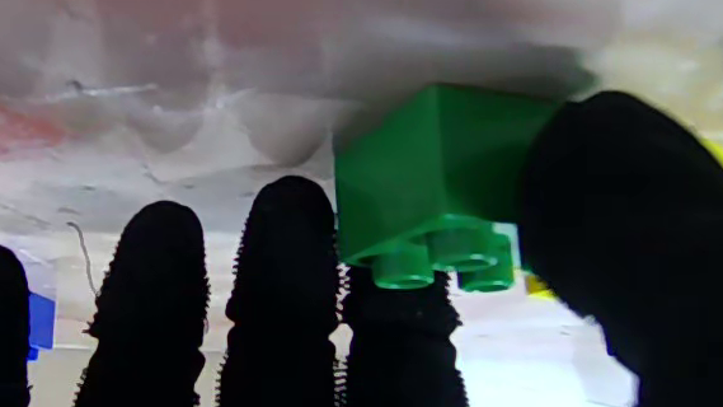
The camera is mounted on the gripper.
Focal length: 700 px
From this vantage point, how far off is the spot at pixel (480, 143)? 101 mm
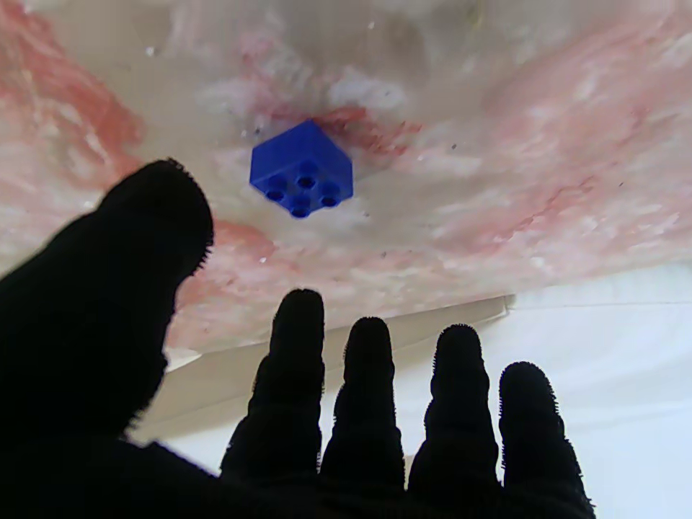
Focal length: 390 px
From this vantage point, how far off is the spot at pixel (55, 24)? 122 mm
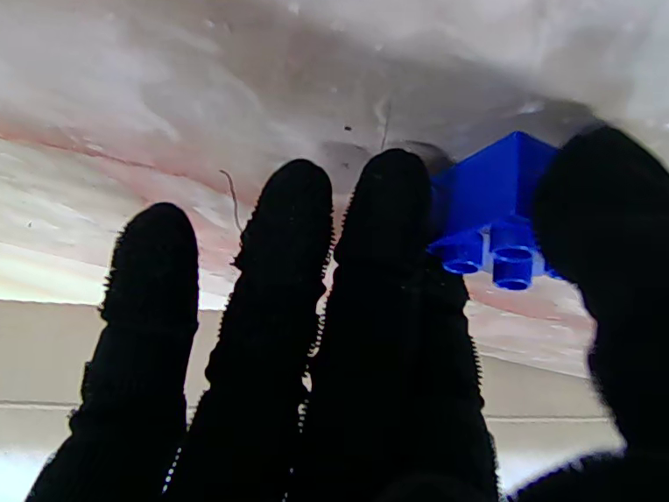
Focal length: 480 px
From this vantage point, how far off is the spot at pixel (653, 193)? 73 mm
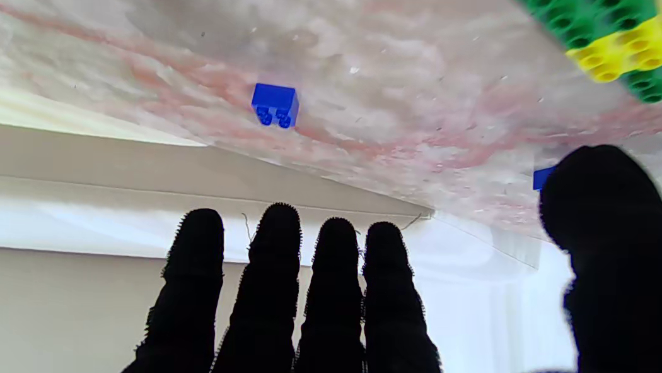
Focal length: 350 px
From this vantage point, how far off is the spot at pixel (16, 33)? 263 mm
